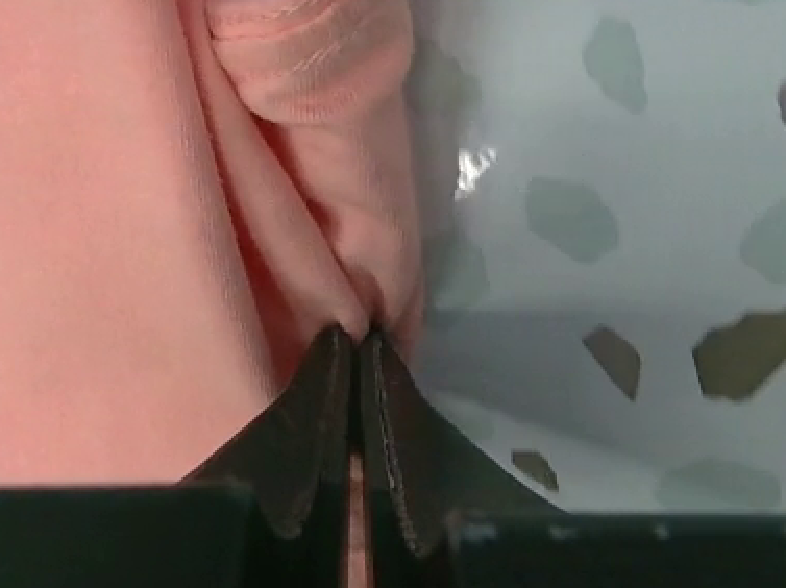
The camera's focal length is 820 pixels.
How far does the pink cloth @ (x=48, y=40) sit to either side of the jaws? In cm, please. left 4.7
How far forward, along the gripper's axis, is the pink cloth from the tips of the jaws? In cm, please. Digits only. 2.3
